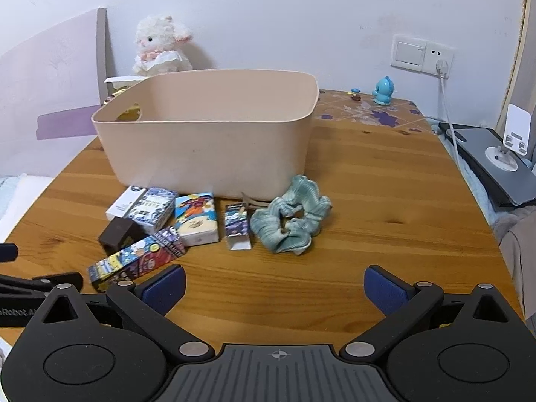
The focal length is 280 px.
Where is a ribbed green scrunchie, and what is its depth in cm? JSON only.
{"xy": [302, 195], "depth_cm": 30.5}
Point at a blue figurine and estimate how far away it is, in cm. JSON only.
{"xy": [384, 89], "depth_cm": 59.9}
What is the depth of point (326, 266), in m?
0.286
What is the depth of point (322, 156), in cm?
44.3
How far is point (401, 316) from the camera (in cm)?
7.0
